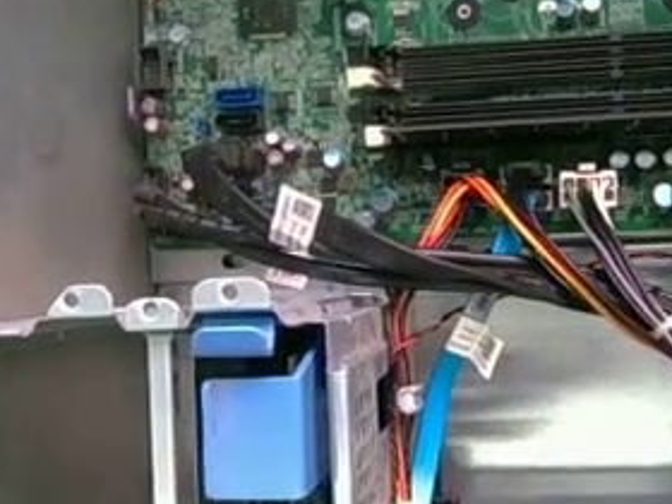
**What is the Euclidean distance between pixel (226,183) and pixel (538,147)?
A: 11.0 centimeters
B: 17.2 centimeters**
A: 11.0 centimeters

**How far is pixel (226,183) from where the picture was taken?
A: 29.3 centimeters
B: 15.2 centimeters**
A: 29.3 centimeters

**So how far away from us is pixel (63,188) in this picture?
A: 55.9 centimeters
B: 30.4 centimeters**
B: 30.4 centimeters

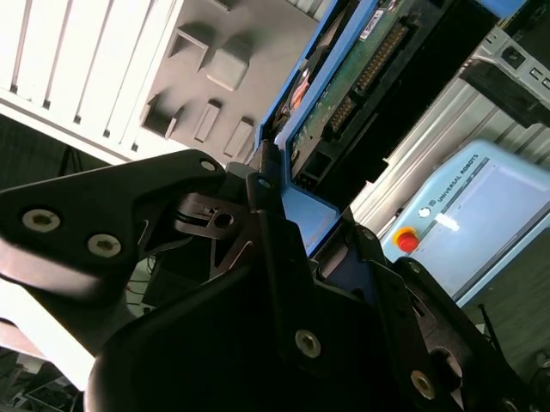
**What is the Euclidean distance between pixel (483,93) and pixel (450,12)?
A: 24.9 centimeters
B: 14.3 centimeters**
A: 24.9 centimeters

**How far is pixel (426,258) from where the picture was taken?
A: 185.7 centimeters
B: 82.2 centimeters
C: 123.6 centimeters
D: 54.7 centimeters**
D: 54.7 centimeters

**So how far away from us is pixel (64,56) in this picture?
A: 40.9 centimeters
B: 29.2 centimeters**
A: 40.9 centimeters

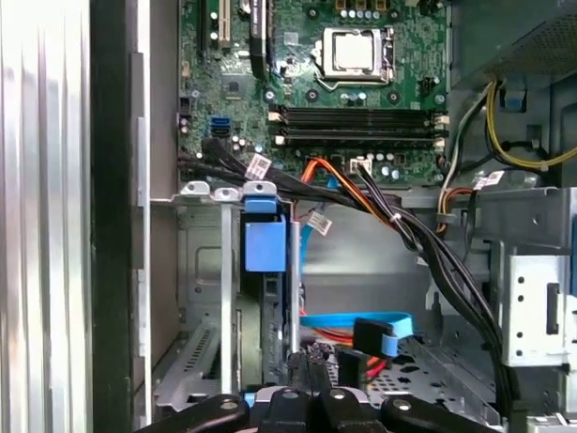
**What is the Euclidean distance between pixel (481,58) and pixel (543,240)?
A: 16.6 centimeters
B: 7.6 centimeters**
A: 16.6 centimeters

**How far is pixel (182,34) from where the picture was taken?
A: 14.2 centimeters
B: 51.5 centimeters
C: 33.5 centimeters
D: 21.8 centimeters**
C: 33.5 centimeters

**So how far away from us is pixel (18,387) in this picture?
A: 34.8 centimeters
B: 17.0 centimeters
C: 24.3 centimeters
D: 49.8 centimeters**
A: 34.8 centimeters

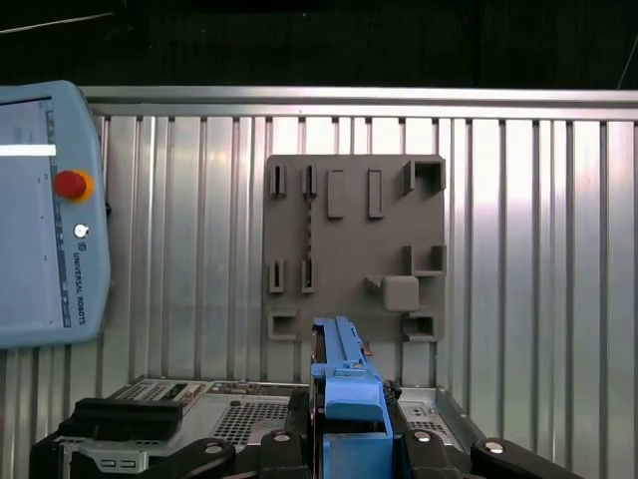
**What is the Euclidean distance between pixel (84,253) and pixel (117,340)?
A: 77.7 centimeters
B: 40.8 centimeters
C: 11.2 centimeters
D: 21.4 centimeters**
C: 11.2 centimeters

**How far is pixel (476,64) from where the picture was taken?
A: 124.9 centimeters
B: 226.1 centimeters**
A: 124.9 centimeters

**So how far away from us is pixel (84,253) in this picture?
A: 43.2 centimeters
B: 69.6 centimeters**
A: 43.2 centimeters

